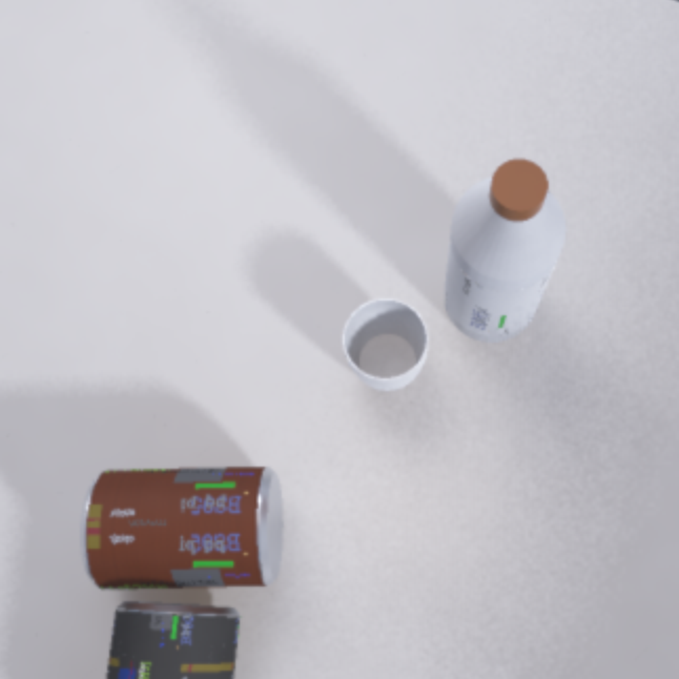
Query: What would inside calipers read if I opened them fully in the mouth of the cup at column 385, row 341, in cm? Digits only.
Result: 5
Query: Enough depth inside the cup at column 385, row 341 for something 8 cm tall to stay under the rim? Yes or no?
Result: no
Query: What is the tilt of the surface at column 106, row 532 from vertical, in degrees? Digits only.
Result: 81
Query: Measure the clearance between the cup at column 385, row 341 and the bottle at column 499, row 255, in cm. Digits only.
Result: 3
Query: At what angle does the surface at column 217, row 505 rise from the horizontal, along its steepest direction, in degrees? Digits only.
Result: 15
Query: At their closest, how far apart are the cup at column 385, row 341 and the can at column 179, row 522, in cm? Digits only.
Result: 8
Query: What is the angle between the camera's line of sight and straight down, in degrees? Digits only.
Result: 18
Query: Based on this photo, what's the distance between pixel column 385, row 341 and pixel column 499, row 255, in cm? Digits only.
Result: 15
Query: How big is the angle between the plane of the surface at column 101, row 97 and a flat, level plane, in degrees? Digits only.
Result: 0
